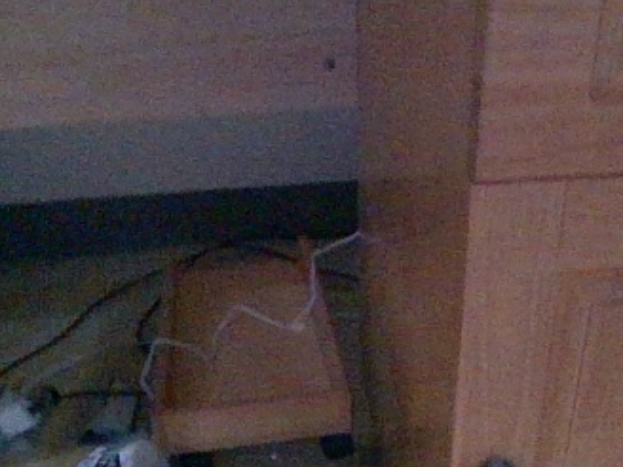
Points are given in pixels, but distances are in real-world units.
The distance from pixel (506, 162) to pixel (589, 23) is 3 inches.
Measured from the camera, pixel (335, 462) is 45 inches away.
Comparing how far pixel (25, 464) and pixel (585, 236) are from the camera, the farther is pixel (25, 464).
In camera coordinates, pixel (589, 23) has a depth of 16 inches.
